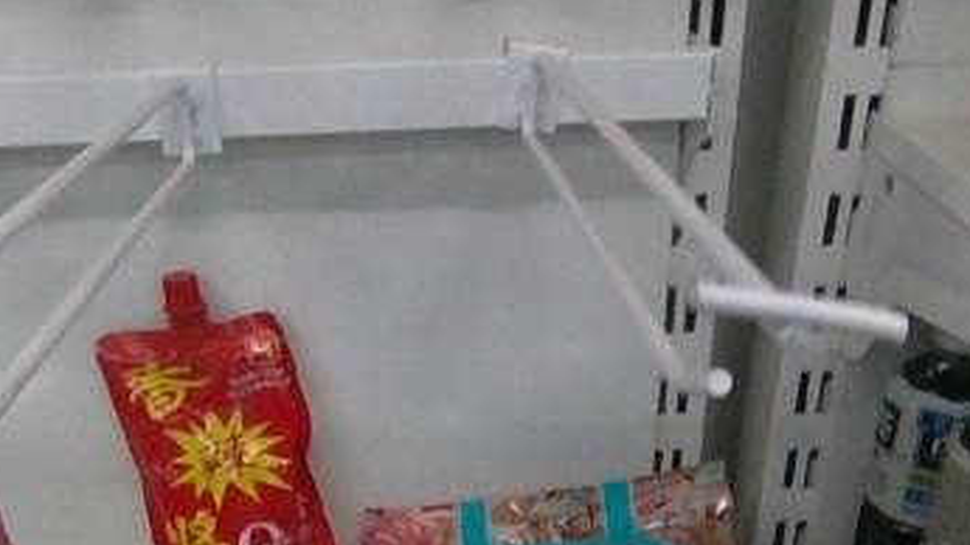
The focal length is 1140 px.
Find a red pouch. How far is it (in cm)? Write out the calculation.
Location: (206, 394)
Edges: (137, 461), (306, 409)
Apparent size = sqrt((306 - 137)**2 + (461 - 409)**2) = 177 px
Real size ~ 8.8 cm
Distance from the camera = focal length * real size / apparent size = 1140 * 8.8 / 177 = 56.7 cm
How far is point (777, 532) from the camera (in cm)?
66.4
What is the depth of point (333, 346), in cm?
56.3
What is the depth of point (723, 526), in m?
0.600
